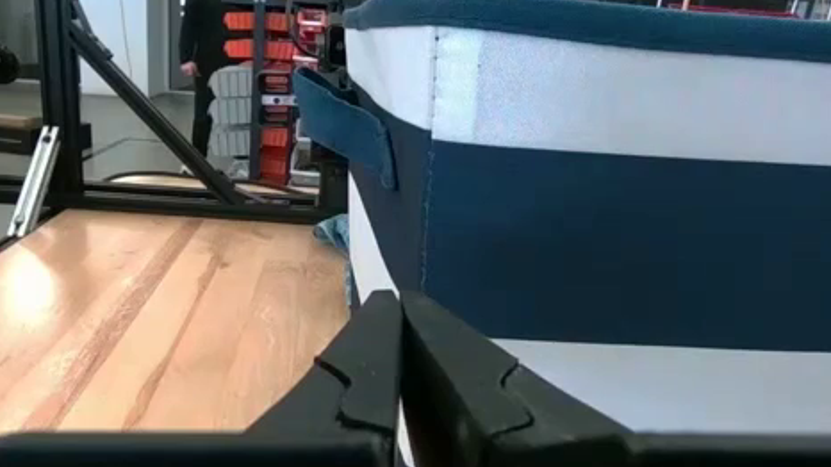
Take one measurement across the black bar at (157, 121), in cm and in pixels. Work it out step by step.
Actual span ≈ 29.1 cm
Opposite edges: (70, 29), (236, 204)
Span in the image = √((236 - 70)² + (204 - 29)²) = 241 px
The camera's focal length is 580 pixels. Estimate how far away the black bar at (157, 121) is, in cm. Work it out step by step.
Depth = focal length · actual span / span in the image = 580 · 29.1 / 241 = 70.0 cm
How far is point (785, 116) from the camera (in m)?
0.175
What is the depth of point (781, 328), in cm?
19.3
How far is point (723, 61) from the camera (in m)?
0.169
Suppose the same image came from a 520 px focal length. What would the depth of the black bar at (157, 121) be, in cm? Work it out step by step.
Depth = focal length · actual span / span in the image = 520 · 29.1 / 241 = 62.8 cm
